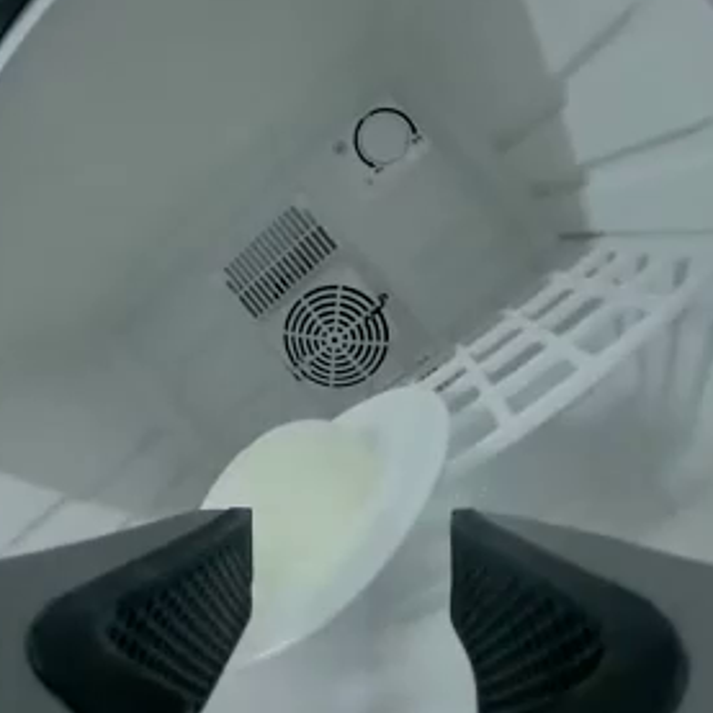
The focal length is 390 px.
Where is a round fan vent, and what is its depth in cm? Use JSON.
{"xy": [335, 330], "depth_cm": 29.2}
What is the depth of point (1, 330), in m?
0.19
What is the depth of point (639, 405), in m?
0.24
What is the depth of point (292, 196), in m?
0.28
